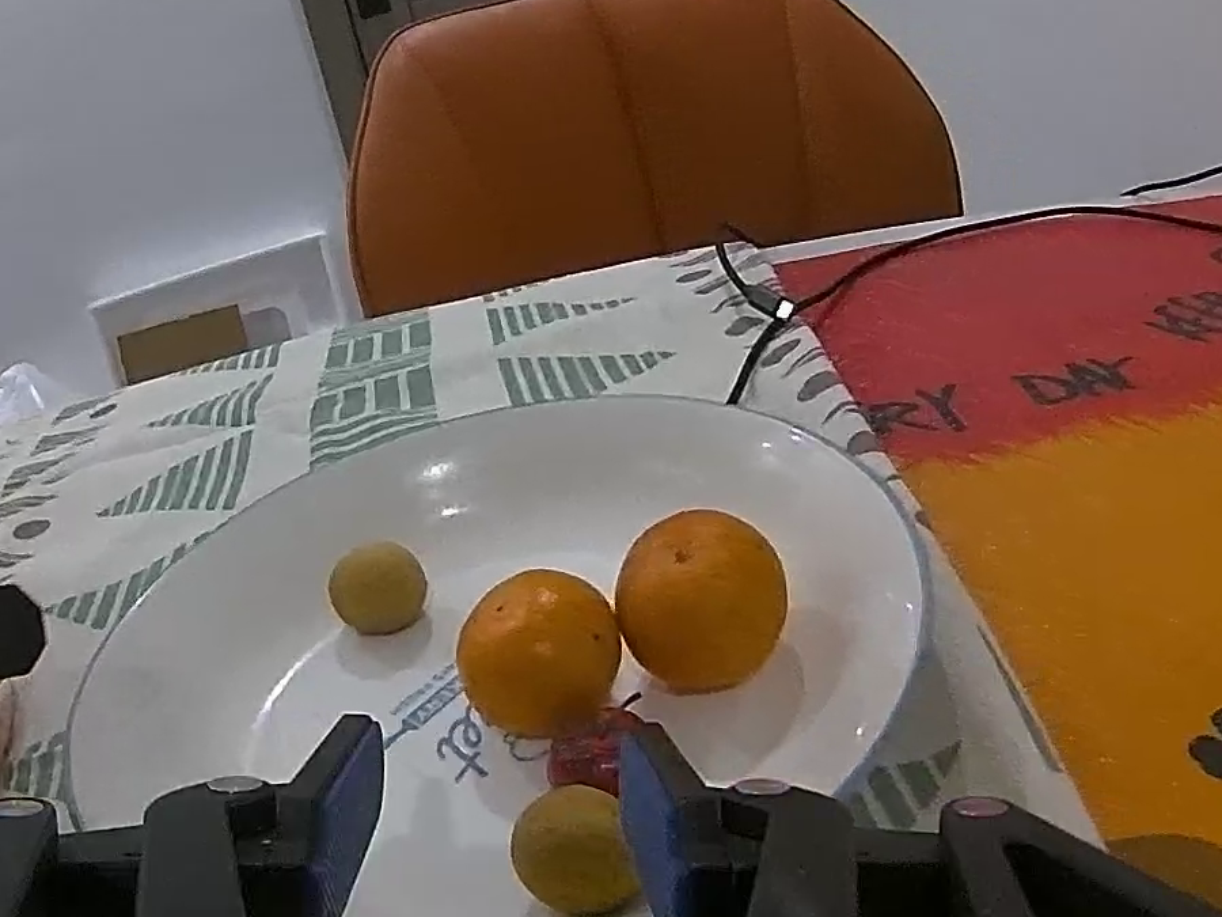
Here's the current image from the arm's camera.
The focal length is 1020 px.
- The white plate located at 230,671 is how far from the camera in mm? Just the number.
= 272
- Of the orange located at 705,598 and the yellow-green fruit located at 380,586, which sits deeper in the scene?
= yellow-green fruit
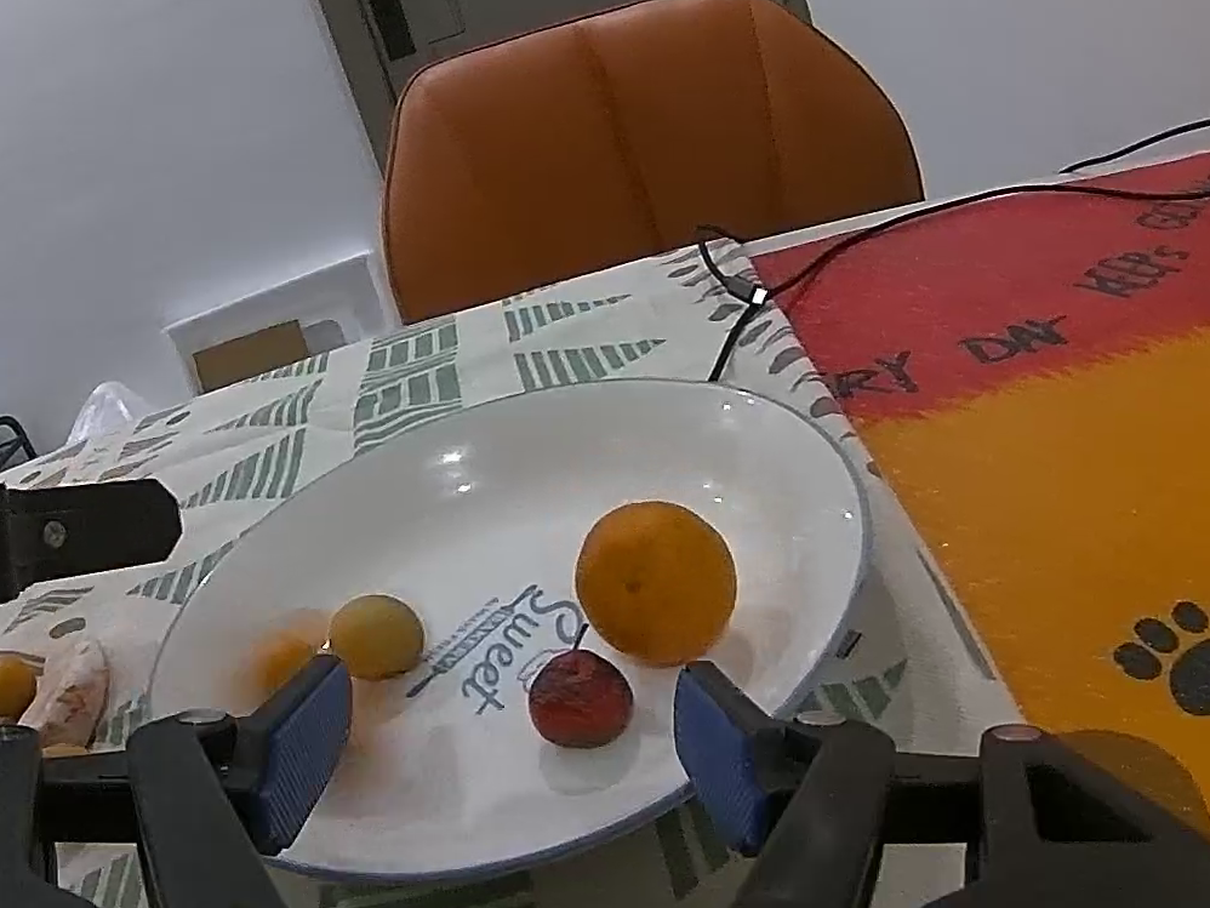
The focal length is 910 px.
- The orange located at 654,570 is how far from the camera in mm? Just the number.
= 222
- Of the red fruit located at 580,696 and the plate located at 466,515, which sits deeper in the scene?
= plate
